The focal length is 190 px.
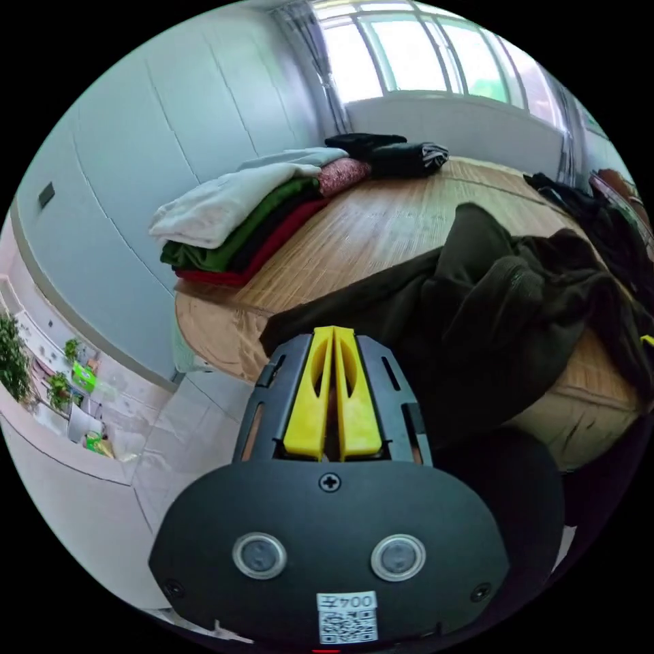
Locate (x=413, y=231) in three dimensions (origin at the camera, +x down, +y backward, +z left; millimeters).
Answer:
(-217, -357, -179)

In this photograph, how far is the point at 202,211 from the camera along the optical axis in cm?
28.8

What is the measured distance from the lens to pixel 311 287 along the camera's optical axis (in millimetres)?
316

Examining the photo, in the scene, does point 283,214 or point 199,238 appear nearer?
point 199,238

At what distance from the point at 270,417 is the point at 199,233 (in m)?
0.387

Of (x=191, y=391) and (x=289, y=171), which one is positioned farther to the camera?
(x=191, y=391)

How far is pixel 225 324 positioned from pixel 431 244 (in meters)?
0.447

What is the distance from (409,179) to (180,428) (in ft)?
6.015

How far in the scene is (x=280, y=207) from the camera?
39.0 centimetres

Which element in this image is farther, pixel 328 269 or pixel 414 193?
pixel 414 193

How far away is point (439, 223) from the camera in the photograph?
358mm

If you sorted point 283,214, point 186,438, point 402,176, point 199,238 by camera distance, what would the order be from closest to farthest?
point 199,238 → point 283,214 → point 402,176 → point 186,438

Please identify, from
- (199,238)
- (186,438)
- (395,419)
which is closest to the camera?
(395,419)

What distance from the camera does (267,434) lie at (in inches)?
2.47

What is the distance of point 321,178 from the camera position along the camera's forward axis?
1.659 feet

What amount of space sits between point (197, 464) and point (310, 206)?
133.9 centimetres

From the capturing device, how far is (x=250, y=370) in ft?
1.195

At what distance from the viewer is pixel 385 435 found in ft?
0.209

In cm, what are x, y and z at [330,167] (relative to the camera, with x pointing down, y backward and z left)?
(-57.4, -52.2, -0.1)

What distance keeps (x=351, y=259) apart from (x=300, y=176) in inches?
11.99

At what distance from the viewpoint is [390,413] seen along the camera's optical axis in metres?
0.071

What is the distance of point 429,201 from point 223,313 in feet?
2.054

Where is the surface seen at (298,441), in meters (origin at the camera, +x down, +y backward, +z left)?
(0.038, -0.062, 0.011)
